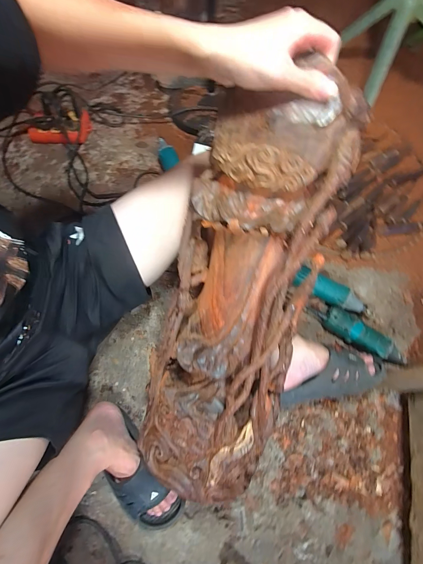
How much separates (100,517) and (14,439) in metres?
0.309

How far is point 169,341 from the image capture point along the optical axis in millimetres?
403

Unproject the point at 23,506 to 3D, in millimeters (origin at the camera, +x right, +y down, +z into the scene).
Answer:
(-222, 265, 331)

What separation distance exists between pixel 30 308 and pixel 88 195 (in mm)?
508

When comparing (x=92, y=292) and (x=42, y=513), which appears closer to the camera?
(x=42, y=513)

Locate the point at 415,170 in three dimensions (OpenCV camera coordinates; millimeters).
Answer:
(617, -335, 847)

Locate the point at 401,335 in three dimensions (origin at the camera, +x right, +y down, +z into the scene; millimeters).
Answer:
(458, 129, 676)

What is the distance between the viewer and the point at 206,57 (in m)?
0.278

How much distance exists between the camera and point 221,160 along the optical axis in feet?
1.107

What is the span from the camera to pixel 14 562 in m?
0.273

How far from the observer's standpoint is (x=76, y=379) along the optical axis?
18.52 inches

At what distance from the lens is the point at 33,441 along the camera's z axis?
0.367 meters

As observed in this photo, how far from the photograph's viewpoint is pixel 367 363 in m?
0.567

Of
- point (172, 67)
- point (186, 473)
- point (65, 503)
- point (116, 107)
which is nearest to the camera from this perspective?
point (172, 67)

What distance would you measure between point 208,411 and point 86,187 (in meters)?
0.712

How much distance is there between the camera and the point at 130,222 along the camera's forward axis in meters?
0.527

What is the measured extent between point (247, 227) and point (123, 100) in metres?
0.889

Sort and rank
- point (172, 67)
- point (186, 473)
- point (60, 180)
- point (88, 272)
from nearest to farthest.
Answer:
point (172, 67)
point (186, 473)
point (88, 272)
point (60, 180)

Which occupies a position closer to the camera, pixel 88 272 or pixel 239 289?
pixel 239 289

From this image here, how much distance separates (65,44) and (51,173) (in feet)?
2.030

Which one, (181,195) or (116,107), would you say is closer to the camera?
(181,195)

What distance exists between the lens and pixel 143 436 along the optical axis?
45.8 centimetres

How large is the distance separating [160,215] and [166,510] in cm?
53.7
